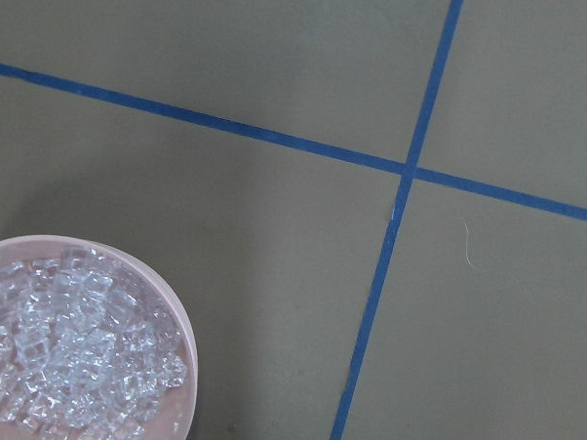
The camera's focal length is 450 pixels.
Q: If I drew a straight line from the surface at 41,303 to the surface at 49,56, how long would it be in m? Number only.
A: 0.208
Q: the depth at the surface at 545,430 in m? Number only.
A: 0.406
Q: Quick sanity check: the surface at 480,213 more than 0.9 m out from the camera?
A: No.
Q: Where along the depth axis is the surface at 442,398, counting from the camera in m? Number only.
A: 0.405
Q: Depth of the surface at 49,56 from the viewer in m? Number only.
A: 0.385
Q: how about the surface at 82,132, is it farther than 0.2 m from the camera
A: Yes.
